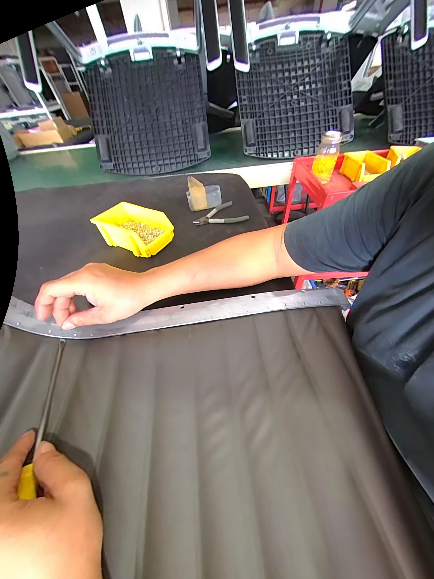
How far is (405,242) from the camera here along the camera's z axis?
0.197m

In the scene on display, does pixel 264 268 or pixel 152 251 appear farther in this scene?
pixel 152 251

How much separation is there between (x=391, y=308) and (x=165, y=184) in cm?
80.3

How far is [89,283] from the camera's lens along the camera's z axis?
0.248 meters

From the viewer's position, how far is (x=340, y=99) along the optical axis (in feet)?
2.936

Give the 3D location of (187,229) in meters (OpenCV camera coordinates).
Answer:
(-0.079, -0.157, 0.512)

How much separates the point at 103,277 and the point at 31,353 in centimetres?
12.6

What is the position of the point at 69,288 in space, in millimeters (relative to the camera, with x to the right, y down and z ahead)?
(-184, -2, 242)

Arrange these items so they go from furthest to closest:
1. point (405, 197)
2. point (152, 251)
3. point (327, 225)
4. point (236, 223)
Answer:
point (236, 223) → point (152, 251) → point (327, 225) → point (405, 197)

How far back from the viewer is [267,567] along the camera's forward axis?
0.151 m

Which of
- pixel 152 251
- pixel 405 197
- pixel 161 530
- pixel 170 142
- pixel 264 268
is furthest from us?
pixel 170 142

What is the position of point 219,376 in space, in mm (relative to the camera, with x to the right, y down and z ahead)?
(3, 110, 246)

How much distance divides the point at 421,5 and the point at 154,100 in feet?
3.268

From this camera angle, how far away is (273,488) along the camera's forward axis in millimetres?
177

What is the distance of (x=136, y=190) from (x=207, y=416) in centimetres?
76.9

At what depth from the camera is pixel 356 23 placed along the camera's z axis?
2.853ft

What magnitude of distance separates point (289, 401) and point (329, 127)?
4.038 ft

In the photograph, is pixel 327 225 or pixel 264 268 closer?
pixel 327 225

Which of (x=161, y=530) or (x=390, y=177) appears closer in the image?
(x=161, y=530)

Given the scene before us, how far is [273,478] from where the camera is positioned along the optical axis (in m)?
0.181

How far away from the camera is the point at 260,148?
36.03 inches

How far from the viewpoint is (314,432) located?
198mm

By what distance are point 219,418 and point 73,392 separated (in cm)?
18.2
